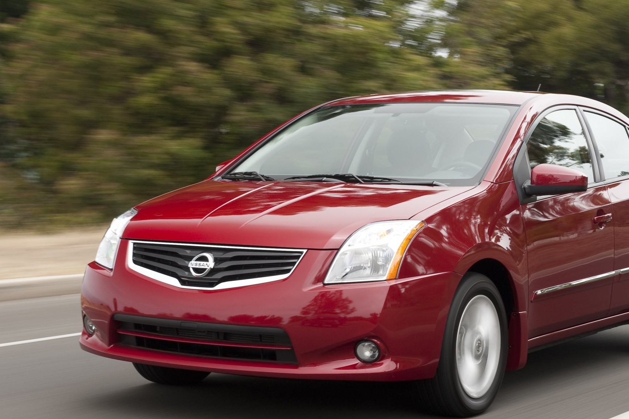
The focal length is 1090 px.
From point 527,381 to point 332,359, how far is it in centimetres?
187

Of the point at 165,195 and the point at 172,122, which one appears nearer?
the point at 165,195

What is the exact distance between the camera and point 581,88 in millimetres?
25039

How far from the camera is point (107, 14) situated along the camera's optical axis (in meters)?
14.2

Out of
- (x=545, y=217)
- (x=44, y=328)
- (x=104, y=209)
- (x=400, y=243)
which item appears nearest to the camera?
(x=400, y=243)

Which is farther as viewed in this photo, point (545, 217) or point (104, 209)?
point (104, 209)

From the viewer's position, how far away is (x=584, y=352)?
737 centimetres

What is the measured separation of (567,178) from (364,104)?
4.99 ft

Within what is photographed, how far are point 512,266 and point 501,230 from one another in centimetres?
19

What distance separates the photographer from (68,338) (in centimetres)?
776

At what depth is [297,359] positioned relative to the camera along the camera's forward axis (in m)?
4.81

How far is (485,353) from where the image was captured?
5331 millimetres

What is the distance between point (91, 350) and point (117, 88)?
9.27m

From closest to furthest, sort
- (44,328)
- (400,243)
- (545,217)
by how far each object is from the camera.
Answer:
(400,243) → (545,217) → (44,328)

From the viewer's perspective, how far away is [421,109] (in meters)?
6.28

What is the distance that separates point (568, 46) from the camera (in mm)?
23857

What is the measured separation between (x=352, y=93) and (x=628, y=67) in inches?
499

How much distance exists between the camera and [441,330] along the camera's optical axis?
495 cm

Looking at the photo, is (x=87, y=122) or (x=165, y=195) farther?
(x=87, y=122)

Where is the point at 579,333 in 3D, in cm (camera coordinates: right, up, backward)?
(153, -71, -624)

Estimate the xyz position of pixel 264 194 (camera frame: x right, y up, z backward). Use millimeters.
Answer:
(-255, 77, -5524)

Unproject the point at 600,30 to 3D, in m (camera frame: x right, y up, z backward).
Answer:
(6.30, 3.93, -23.79)

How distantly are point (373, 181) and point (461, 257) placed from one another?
82cm
